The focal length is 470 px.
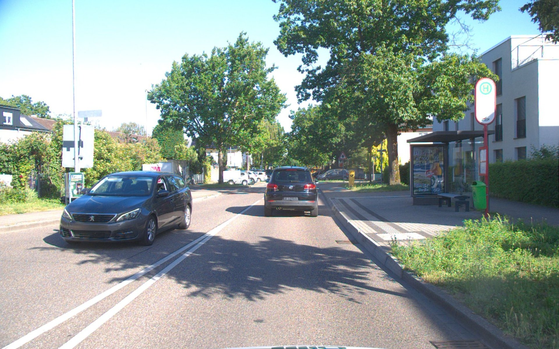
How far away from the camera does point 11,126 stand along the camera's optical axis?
48.7 m

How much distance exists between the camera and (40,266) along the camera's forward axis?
7.50 metres

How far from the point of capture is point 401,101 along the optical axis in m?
25.0

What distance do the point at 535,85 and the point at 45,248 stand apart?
26341 millimetres

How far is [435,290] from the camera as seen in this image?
5955 millimetres

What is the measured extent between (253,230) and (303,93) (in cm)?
2330

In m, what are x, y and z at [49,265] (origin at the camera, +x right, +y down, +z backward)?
(-3.78, 1.44, -7.55)

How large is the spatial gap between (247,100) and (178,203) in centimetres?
3218

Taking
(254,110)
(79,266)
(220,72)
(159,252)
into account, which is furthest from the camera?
(254,110)

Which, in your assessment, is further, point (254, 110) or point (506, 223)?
point (254, 110)

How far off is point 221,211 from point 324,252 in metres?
9.07

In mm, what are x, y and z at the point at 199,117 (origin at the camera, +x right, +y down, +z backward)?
(-7492, -4643, -41790)

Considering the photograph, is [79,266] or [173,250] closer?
[79,266]

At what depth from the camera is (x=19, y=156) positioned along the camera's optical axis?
19.5 metres

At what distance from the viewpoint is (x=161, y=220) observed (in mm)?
10314

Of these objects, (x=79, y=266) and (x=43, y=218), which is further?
(x=43, y=218)

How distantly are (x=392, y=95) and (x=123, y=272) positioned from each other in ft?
69.9

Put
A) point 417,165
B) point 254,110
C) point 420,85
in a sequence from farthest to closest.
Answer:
point 254,110 > point 420,85 > point 417,165

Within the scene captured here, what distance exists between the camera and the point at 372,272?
7.48 metres

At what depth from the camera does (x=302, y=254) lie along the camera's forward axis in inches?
349

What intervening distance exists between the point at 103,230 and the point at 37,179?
1551 centimetres

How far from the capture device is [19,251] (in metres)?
8.80

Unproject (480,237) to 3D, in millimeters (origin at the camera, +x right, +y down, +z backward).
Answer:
(3742, 1198, -8947)
